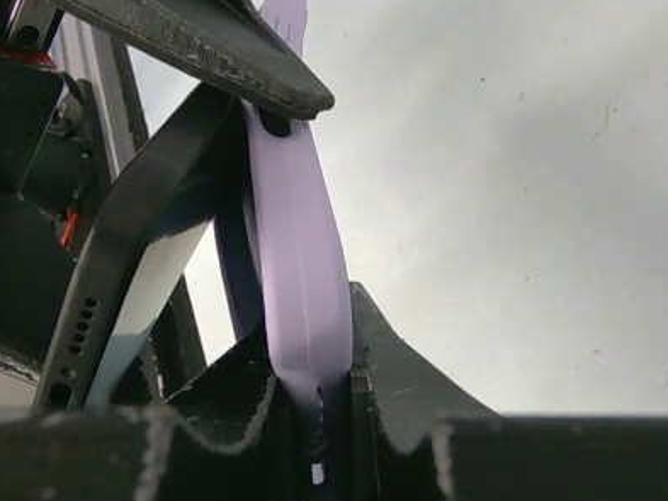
Between the point at 662,84 and the point at 218,99, the one lying at greater depth is the point at 662,84.
Looking at the point at 296,58 and the point at 383,155, what sits nearer the lens is the point at 296,58.
The range from the camera to the point at 182,219 is 0.115 meters.
The point at 160,367 has a depth from the camera of 0.423 meters.
The range from the camera to the point at 391,201 is 0.325 meters.
